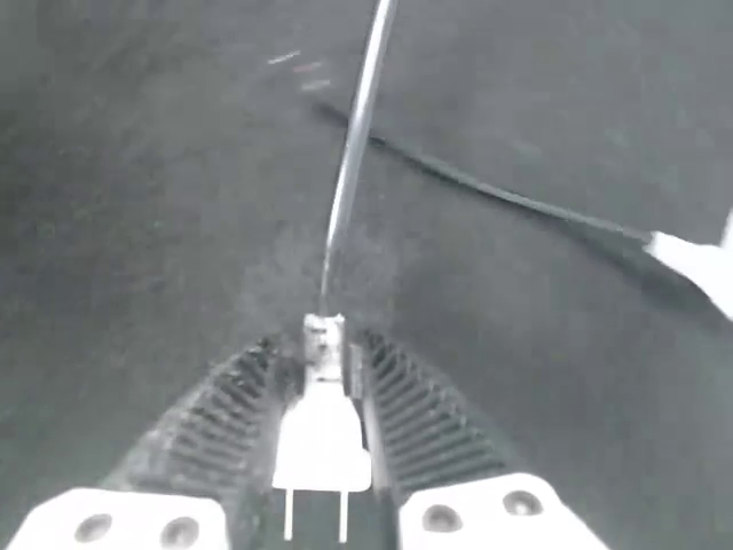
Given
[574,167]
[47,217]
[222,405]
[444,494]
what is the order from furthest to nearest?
1. [574,167]
2. [47,217]
3. [222,405]
4. [444,494]

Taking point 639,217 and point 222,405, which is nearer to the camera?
point 222,405

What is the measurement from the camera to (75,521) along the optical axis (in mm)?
71

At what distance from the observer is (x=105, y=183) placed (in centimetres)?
16.4

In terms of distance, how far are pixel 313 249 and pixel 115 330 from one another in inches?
2.64

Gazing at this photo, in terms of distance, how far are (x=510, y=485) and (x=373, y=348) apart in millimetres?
49

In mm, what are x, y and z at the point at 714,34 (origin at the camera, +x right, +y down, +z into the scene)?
(133, -88, 194)

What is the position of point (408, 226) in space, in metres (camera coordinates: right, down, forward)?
(0.017, -0.014, 0.177)

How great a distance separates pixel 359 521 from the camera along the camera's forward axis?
16.7cm

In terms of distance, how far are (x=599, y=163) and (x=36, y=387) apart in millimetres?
201

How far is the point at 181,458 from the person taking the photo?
0.281 ft

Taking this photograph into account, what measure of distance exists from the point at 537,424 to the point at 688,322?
2.68 inches

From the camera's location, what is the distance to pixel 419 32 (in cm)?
17.9

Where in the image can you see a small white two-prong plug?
[322, 440]

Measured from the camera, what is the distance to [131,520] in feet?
0.235

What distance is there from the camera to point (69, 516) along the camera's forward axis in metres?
0.072

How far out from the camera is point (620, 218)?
18.8cm

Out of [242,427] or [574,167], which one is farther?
[574,167]
